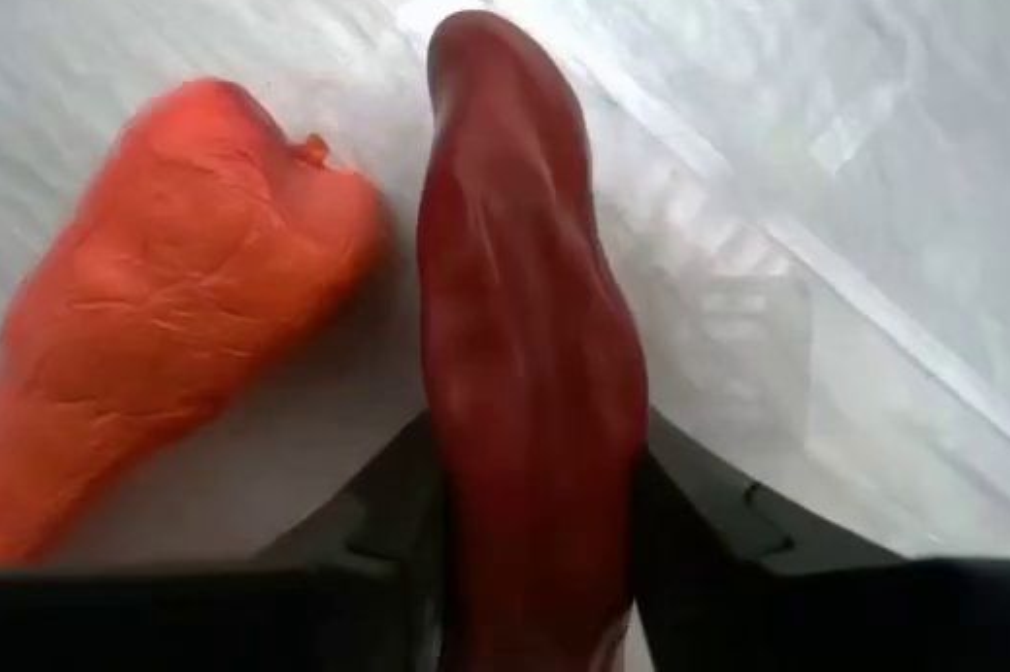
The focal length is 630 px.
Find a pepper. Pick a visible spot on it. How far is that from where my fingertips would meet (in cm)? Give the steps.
Where the fingertips would meet: pixel (525, 432), depth ≈ 10.9 cm
Pepper: pixel (533, 354), depth ≈ 8.4 cm
Ahead = object depth - fingertip depth = 8.4 - 10.9 = -2.5 cm
Right of the fingertips ≈ -0.1 cm
Down from the fingertips ≈ -1.5 cm
Straight-line distance = sqrt(ahead^2 + right^2 + down^2) = sqrt((-2.5)^2 + (-0.1)^2 + (-1.5)^2) = 2.9 cm
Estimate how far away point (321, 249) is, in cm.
9.4
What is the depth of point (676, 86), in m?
0.118
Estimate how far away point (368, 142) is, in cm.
12.2
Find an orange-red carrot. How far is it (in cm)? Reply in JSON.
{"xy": [214, 251], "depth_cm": 9.1}
